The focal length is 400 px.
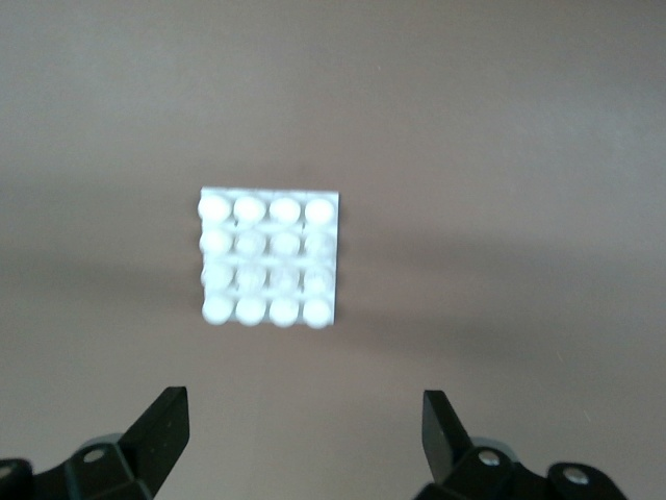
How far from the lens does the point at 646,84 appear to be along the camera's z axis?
35.4cm

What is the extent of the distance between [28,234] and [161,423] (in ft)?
1.192

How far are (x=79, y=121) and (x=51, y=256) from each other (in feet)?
0.444

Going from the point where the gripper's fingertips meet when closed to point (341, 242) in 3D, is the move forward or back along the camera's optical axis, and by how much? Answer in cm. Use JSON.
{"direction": "forward", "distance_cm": 22.6}

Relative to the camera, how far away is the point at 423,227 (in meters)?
0.385

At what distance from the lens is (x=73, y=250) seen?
39.1 cm

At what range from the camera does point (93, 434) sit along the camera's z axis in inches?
17.29

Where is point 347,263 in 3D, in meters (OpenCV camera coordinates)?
(0.011, 0.011, 0.394)

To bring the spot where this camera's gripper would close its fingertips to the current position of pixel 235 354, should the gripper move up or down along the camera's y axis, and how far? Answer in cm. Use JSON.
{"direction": "down", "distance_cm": 4.7}

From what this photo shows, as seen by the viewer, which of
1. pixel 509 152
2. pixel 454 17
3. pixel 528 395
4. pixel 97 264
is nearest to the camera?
pixel 454 17

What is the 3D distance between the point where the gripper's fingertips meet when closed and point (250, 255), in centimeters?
22.9

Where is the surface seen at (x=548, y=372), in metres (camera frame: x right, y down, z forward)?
(0.224, 0.127, 0.419)

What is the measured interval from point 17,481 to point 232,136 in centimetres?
31.5

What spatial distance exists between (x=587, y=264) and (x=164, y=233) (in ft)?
1.356

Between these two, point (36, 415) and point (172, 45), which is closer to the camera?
point (172, 45)

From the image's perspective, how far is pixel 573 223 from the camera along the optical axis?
0.383m

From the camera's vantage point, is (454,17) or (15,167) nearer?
(454,17)

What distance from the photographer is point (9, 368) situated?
421 millimetres

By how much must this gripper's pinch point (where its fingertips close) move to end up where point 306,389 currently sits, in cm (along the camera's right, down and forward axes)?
(-2.0, 8.5, 26.1)

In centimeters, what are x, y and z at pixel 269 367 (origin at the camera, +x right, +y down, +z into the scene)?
(-7.0, 12.0, 42.0)

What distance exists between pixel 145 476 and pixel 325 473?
1.252 feet

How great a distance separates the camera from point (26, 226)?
15.20 inches

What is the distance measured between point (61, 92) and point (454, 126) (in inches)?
13.96

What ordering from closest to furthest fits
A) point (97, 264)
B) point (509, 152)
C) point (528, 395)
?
point (509, 152)
point (97, 264)
point (528, 395)

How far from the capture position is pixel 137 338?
1.353 feet

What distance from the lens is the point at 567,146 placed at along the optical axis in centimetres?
36.7
